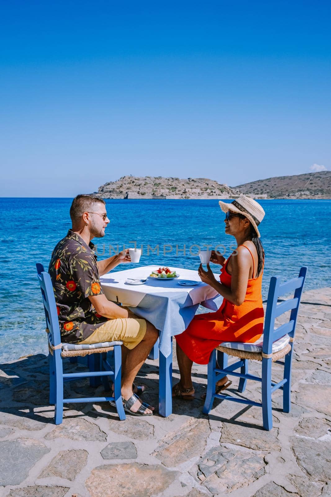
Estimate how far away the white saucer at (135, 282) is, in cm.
325.2
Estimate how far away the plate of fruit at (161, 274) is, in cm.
347.5
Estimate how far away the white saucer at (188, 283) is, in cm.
324.2
